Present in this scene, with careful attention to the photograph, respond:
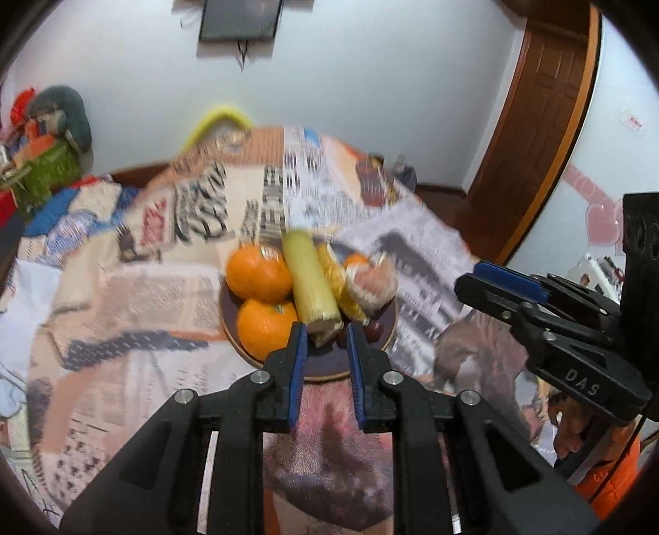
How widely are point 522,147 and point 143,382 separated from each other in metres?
2.38

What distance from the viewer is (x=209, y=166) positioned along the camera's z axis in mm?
467

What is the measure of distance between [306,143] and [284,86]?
0.88 metres

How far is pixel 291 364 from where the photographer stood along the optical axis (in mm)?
87

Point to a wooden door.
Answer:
(531, 136)

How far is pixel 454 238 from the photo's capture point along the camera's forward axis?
46.7 cm

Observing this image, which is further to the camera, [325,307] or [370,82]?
[370,82]

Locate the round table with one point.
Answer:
[123, 288]

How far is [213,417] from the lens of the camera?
0.203 ft

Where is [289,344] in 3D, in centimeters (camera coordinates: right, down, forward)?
(-1.7, 3.2, 10.0)

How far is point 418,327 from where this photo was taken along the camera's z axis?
0.28m

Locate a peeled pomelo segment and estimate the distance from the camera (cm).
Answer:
(370, 283), 23.6 cm

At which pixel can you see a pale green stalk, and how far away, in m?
[309,283], 0.212 m

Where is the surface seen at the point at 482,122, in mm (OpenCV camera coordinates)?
(1339, -1259, 1673)

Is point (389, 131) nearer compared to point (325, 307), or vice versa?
point (325, 307)

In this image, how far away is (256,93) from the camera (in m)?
1.12

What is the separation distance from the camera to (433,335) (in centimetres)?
27.2

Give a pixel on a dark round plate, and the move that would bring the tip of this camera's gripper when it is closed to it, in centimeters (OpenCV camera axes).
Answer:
(325, 364), offset (-0.5, 5.7, 9.5)

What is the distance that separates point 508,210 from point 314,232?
204.6 cm

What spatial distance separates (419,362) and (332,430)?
117 millimetres

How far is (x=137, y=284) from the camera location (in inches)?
8.98

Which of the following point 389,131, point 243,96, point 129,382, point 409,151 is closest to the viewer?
point 129,382
